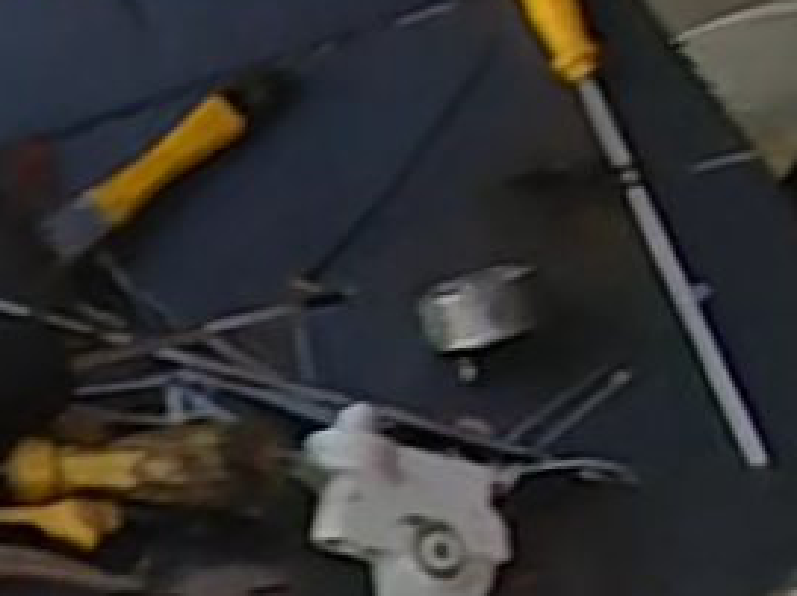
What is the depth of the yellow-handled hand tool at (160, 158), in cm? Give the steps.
Opposite edges: (50, 248), (285, 70)
Physical size parallel to the image plane ≈ 12.2 cm
Size in the image = √((285 - 50)² + (248 - 70)²) = 295 px
Focal length ≈ 1870 px
Distance from the camera = focal length · physical size / size in the image = 1870 · 12.2 / 295 = 77.3 cm
